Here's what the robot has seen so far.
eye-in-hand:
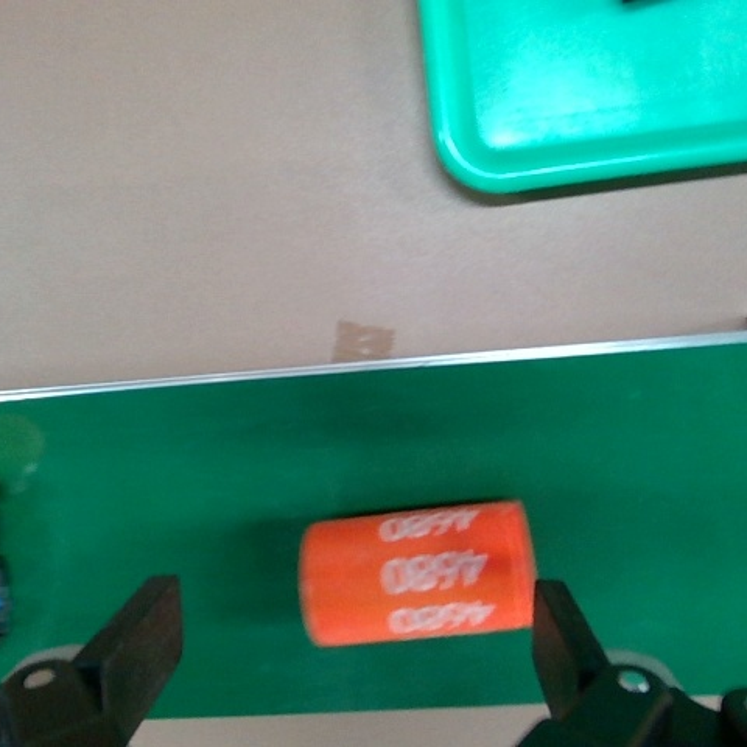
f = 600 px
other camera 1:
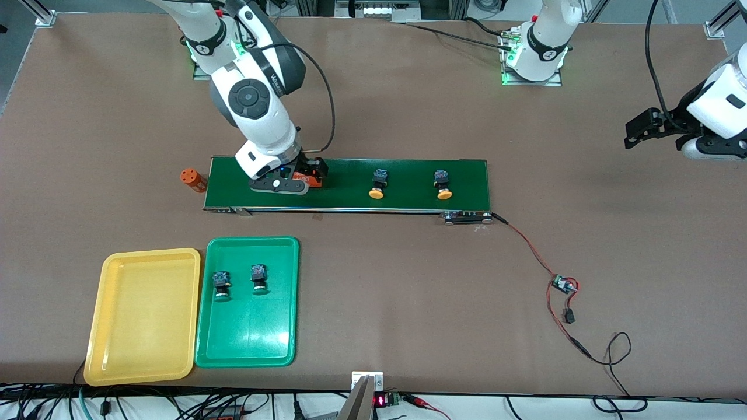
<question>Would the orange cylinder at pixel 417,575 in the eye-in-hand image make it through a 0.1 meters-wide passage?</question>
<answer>Yes</answer>
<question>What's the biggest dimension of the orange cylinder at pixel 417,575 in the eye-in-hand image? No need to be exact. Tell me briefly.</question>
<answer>Roughly 0.08 meters.</answer>
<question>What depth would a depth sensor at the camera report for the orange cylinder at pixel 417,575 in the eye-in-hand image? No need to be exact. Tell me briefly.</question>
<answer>Somewhere near 0.20 meters.</answer>
